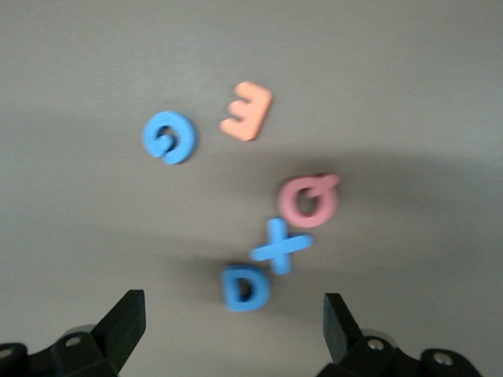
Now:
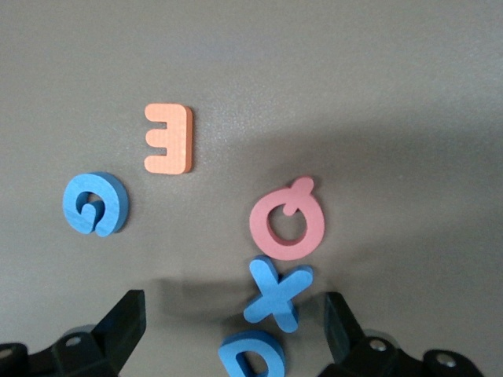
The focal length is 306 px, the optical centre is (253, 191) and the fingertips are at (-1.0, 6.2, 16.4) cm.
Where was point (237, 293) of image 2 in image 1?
[250, 237]
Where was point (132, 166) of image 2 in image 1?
[208, 119]
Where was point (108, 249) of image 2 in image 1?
[166, 174]
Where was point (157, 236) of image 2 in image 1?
[208, 178]
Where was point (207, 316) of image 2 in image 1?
[222, 246]
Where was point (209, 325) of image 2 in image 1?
[221, 253]
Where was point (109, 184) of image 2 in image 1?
[187, 127]
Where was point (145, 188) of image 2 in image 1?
[212, 139]
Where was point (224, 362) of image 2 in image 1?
[223, 280]
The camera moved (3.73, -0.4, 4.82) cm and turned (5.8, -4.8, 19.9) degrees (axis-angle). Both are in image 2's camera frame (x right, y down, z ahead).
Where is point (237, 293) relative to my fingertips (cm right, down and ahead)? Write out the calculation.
Same point in image 1: (250, 237)
Lens distortion: small
With the camera's turn undone = (250, 237) rotated by (-5.8, 4.8, -19.9) degrees = (297, 263)
Shift in x = 297 - 237 = 60 px
Pixels from centre = 297 - 253 = 44 px
Depth = (focal length * move right - pixels from centre * move ahead) / shift = (306 * 3.73 - 44 * 4.82) / 60 = (1141.38 - 212.08) / 60 = 929.3 / 60 = 15.5 cm
Right of the camera = (x - centre x) * depth / focal length = (237 - 253) * 15.5 / 306 = -0.8 cm
Down from the camera = (y - centre y) * depth / focal length = (293 - 191) * 15.5 / 306 = 5.2 cm
Offset = (right, down, depth) - fingertips = (-0.8, 5.2, 15.5) - (-1.0, 6.2, 16.4) = (0.2, -1.0, -0.9) cm
If I closed now, would that point be between the fingertips? maybe
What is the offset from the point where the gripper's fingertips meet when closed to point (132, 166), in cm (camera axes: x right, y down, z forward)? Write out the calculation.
Same point in image 1: (208, 119)
Lens distortion: small
With the camera's turn undone = (208, 119) rotated by (-5.8, 4.8, -19.9) degrees = (218, 166)
Shift in x = 218 - 132 = 86 px
Pixels from centre = 218 - 253 = -35 px
Depth = (focal length * move right - pixels from centre * move ahead) / shift = (306 * 3.73 - (-35) * 4.82) / 86 = (1141.38 - (-168.7)) / 86 = 1310.08 / 86 = 15.2 cm
Right of the camera = (x - centre x) * depth / focal length = (132 - 253) * 15.2 / 306 = -6.0 cm
Down from the camera = (y - centre y) * depth / focal length = (166 - 191) * 15.2 / 306 = -1.2 cm
Offset = (right, down, depth) - fingertips = (-6.0, -1.2, 15.2) - (-1.0, 6.2, 16.4) = (-5.0, -7.4, -1.2) cm
If I closed now, would that point be between the fingertips? no
